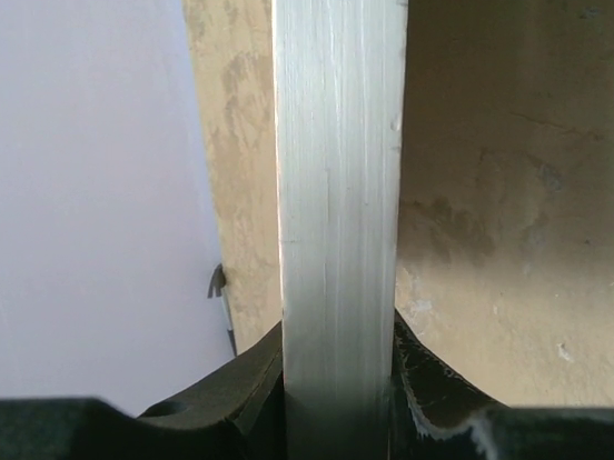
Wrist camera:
The distance from the camera to pixel (x=332, y=163) is 7.6 centimetres.
The depth of pixel (x=184, y=385) is 66.2 centimetres.
The z-distance from the camera to pixel (x=224, y=116) is 55.6 centimetres.
The range from the camera to pixel (x=159, y=126) is 61.1 centimetres.
distance from pixel (x=184, y=385) to pixel (x=159, y=126) is roughly 33.9 centimetres
